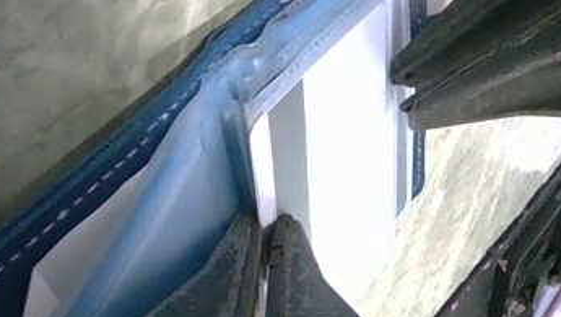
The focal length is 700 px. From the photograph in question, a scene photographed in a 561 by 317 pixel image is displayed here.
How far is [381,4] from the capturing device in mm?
163

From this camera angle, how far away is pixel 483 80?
0.15 metres

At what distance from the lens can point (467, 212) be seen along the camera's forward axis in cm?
30.4

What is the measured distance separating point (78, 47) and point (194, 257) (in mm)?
46

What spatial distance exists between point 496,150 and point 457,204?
3.6 cm

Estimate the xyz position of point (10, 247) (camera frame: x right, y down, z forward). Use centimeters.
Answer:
(-4.0, 1.3, 10.5)

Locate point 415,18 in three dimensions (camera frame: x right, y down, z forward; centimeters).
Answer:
(3.6, -3.7, 18.6)

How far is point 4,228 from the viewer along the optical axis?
0.349 ft

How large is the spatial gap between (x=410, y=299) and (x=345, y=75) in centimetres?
14.9

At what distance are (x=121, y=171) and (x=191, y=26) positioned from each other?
0.03 metres

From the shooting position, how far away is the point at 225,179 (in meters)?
0.14

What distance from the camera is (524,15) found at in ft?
0.50

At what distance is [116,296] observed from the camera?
11.7 centimetres

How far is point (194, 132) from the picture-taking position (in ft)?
0.41

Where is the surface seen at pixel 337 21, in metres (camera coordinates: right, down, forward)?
(0.012, -0.029, 0.149)

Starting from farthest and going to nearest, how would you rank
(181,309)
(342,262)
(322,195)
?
1. (342,262)
2. (322,195)
3. (181,309)

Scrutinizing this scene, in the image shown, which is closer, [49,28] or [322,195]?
[49,28]

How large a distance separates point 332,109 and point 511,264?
0.848 ft

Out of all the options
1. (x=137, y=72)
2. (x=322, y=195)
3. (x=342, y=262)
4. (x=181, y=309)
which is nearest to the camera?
(x=181, y=309)

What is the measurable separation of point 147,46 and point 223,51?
1.7 cm

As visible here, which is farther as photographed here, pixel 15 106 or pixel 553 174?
pixel 553 174

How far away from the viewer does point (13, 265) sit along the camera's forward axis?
0.11 m

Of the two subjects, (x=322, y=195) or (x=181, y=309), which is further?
(x=322, y=195)
